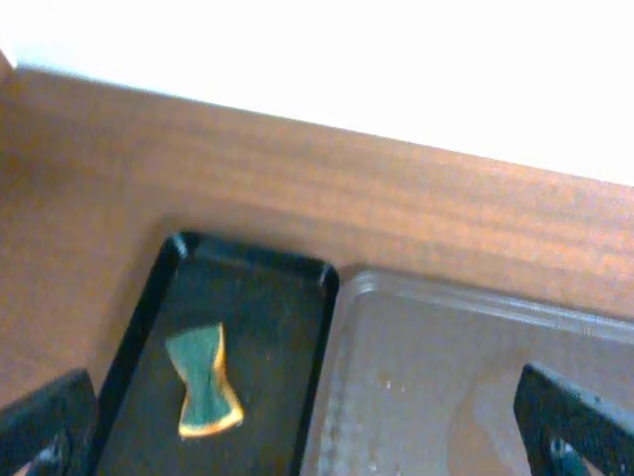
From where this photo was taken, how far away is the spot at pixel x=602, y=102, in centimetres? Answer in a sentence.
From where the picture was taken, the spot at pixel x=602, y=102 is about 47.1 cm away.
Could you estimate how far the spot at pixel x=58, y=347 is from the camera, in centimetres? Answer in a sentence.
The photo places the spot at pixel x=58, y=347 at a depth of 42.3 cm.
What's the z-distance of the spot at pixel x=157, y=370 from the camera, in centimetres? Answer in a sentence.
Relative to the camera, the spot at pixel x=157, y=370 sits at a depth of 41.7 cm.
How far is the spot at pixel x=60, y=50 to the spot at pixel x=58, y=347, in centimetres? Answer in a sentence.
The real-world distance between the spot at pixel x=60, y=50 and the spot at pixel x=58, y=347 is approximately 40.1 cm.
depth of the spot at pixel x=344, y=82
Answer in centimetres. Answer in a sentence.
Along the camera's viewing axis, the spot at pixel x=344, y=82 is 51.9 cm out.
What's the distance from my viewpoint to the spot at pixel x=106, y=124, in centimetres? Answer in a sentence.
The camera's distance to the spot at pixel x=106, y=124 comes out to 56.4 cm.
Depth of the spot at pixel x=60, y=50 from the viewer, in centimetres? Answer in a sentence.
Seen from the camera, the spot at pixel x=60, y=50 lies at a depth of 56.9 cm.
Estimate the distance between the camera and the spot at pixel x=54, y=61. Answer in centimetres. Answer in a sentence.
From the viewpoint of this photo, the spot at pixel x=54, y=61 is 58.9 cm away.
